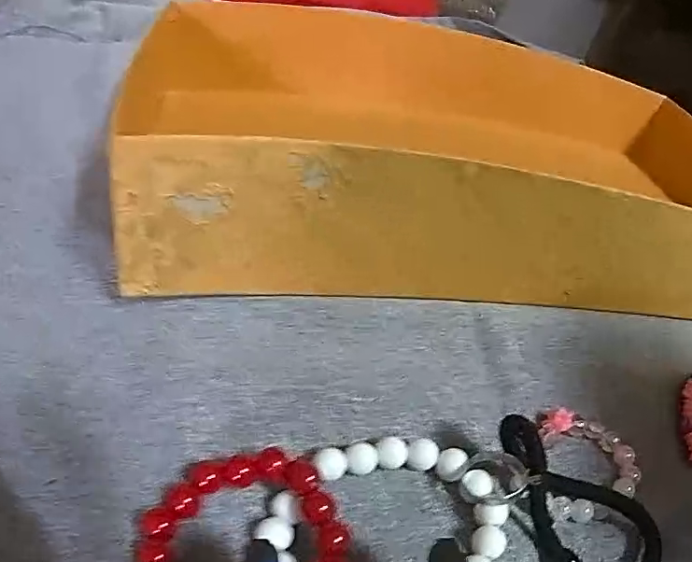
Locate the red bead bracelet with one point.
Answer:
(171, 515)

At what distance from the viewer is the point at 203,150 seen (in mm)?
162

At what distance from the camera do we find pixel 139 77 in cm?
22.6

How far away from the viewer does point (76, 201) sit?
0.786 feet

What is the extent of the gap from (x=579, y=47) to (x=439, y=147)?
91.6cm

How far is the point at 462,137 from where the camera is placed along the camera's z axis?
1.156 feet

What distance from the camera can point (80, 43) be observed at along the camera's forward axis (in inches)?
15.53

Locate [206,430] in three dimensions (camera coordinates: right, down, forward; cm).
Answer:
(-4.2, 4.3, 16.2)

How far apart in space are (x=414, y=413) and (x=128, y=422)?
90mm

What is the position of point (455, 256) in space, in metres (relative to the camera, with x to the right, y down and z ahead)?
(0.039, -0.010, 0.206)

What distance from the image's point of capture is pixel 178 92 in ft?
1.094

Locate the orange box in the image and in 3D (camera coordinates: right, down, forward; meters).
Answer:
(441, 235), at (0.033, -0.016, 0.199)

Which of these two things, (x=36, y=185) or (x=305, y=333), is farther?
(x=36, y=185)

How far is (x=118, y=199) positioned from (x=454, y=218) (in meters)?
0.110

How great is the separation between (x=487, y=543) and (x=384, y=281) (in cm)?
10.1

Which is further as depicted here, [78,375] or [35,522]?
[78,375]

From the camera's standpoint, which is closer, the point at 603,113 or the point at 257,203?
the point at 257,203

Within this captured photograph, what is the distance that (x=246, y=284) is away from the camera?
198 mm

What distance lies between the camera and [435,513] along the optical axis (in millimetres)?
152
